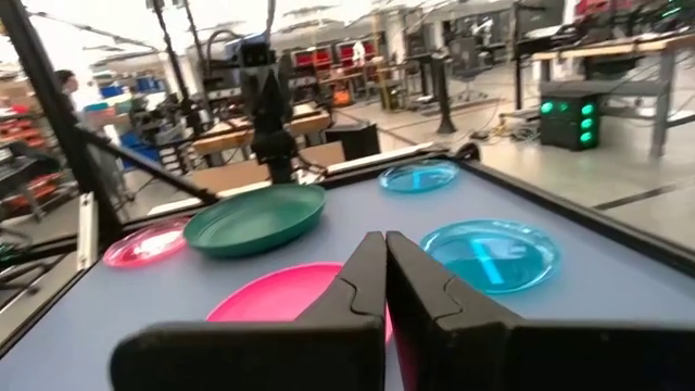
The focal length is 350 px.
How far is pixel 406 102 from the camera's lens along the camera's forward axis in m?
5.022

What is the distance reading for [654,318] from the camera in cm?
29.1

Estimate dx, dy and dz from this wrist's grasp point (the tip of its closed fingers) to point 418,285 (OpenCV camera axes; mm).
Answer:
(4, 0, -37)

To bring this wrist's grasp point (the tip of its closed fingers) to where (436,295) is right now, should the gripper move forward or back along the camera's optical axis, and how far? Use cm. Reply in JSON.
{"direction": "back", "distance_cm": 4.2}

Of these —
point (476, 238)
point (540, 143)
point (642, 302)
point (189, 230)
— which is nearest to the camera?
point (642, 302)

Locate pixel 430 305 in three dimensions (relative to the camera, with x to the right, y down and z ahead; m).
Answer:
(0.015, 0.020, 0.065)

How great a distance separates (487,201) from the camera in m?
0.565

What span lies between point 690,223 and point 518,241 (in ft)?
7.903

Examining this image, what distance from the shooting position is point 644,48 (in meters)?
2.656

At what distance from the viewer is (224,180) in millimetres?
1727

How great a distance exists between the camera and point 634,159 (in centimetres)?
303.5

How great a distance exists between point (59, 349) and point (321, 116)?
208.2 cm

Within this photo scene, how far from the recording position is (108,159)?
32.53 inches

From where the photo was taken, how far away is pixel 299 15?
14.581 feet

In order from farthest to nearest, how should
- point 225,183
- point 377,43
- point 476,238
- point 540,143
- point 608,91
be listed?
point 377,43 → point 540,143 → point 608,91 → point 225,183 → point 476,238

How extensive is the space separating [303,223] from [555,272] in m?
0.348

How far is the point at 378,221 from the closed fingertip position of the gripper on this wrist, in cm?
46.8

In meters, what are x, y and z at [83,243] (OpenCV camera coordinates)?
(-0.476, 0.086, 0.628)

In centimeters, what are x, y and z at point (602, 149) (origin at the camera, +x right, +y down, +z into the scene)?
(249.2, -45.6, 340.1)

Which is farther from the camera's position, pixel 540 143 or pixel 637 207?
pixel 540 143

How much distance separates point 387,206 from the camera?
2.042ft

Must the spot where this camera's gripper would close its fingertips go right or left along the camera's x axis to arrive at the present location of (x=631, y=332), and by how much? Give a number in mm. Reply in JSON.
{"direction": "right", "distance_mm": 18}

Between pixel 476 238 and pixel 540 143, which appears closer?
pixel 476 238

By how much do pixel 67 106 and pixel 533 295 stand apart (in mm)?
804

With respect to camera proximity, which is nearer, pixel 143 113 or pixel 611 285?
pixel 611 285

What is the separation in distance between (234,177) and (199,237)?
1.195m

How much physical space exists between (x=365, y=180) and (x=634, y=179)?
2.893 meters
